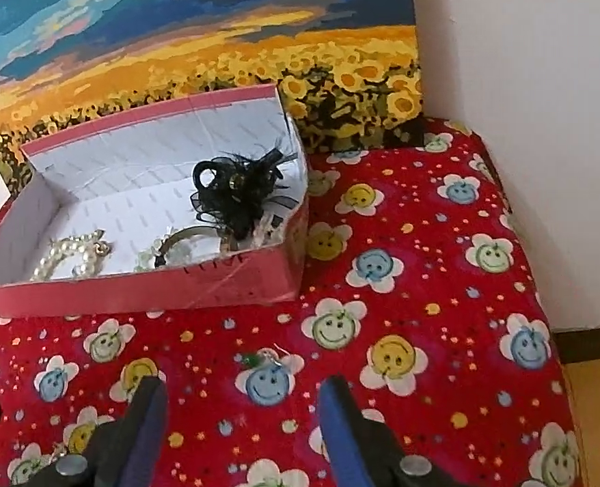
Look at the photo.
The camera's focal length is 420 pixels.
the spot at (121, 319) depth estimate: 28.6 centimetres
the spot at (328, 253) depth estimate: 30.4 centimetres
est. distance the spot at (126, 437) to the spot at (190, 342): 19.0 centimetres
the spot at (126, 437) distance from viewpoint: 7.9 centimetres
straight-line distance the spot at (314, 276) to the spot at (80, 281): 16.0 centimetres
